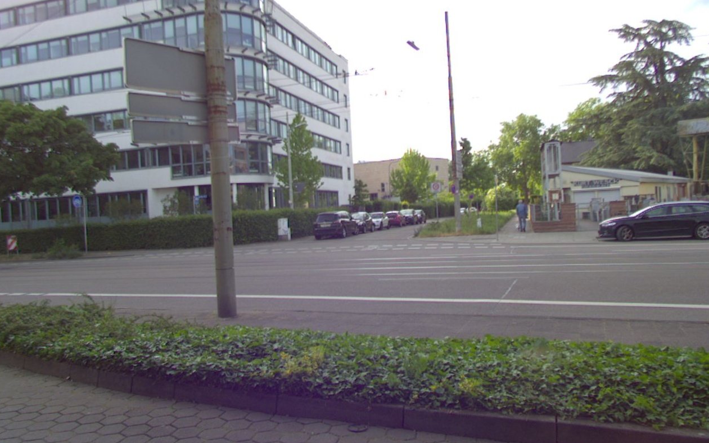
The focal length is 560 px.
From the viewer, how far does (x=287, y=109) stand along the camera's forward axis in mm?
54837

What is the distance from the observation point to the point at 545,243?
24.5m

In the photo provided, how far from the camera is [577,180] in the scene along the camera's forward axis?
43397 millimetres

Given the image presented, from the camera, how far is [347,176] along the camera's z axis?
72.4 meters

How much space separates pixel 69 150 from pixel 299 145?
15776mm

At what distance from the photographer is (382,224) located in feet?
146

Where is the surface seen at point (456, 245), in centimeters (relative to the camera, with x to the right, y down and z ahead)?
(453, 107, 2524)

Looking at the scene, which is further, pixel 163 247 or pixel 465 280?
pixel 163 247

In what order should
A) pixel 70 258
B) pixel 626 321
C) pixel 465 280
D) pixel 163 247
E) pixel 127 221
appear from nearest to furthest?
pixel 626 321, pixel 465 280, pixel 70 258, pixel 163 247, pixel 127 221

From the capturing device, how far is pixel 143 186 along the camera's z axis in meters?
42.3

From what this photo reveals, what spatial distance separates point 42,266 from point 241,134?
21.7 m

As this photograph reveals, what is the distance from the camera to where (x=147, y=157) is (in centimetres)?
4218

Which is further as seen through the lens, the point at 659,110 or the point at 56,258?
the point at 659,110

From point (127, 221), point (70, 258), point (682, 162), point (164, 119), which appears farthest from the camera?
point (682, 162)

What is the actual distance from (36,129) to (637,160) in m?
71.5

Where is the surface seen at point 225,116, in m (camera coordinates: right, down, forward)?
(-2.15, -1.69, 9.21)

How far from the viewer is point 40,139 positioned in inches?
1206

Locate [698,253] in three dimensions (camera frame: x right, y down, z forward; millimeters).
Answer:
(9633, 885, 16055)

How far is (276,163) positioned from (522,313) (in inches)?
1748

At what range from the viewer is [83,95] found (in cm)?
4376

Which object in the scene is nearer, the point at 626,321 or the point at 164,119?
the point at 626,321

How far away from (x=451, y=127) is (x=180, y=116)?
76.4 feet

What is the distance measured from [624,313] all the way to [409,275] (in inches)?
258
